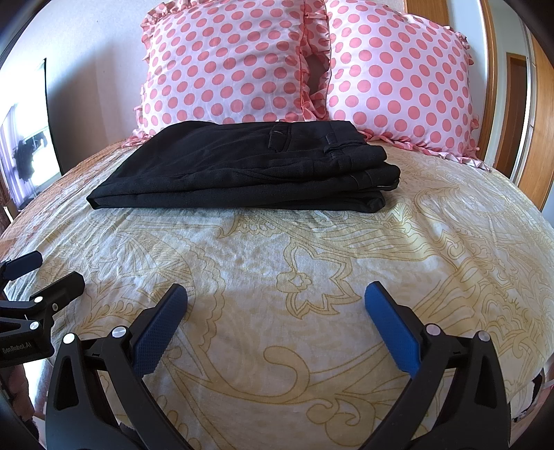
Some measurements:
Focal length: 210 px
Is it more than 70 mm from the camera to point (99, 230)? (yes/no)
yes
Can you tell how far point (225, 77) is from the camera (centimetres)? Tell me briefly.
Point (225, 77) has a depth from the camera of 36.7 cm.
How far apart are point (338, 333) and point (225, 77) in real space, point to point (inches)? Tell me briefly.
The vector from point (338, 333) to point (225, 77) has a length of 18.9 in.
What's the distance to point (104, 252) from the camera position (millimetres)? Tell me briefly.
The camera sees point (104, 252) at a depth of 140 mm.
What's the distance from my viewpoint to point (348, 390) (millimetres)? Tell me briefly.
From where the picture was taken, point (348, 390) is about 72 mm away.
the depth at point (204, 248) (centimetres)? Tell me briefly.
Point (204, 248) lies at roughly 14.8 cm from the camera.
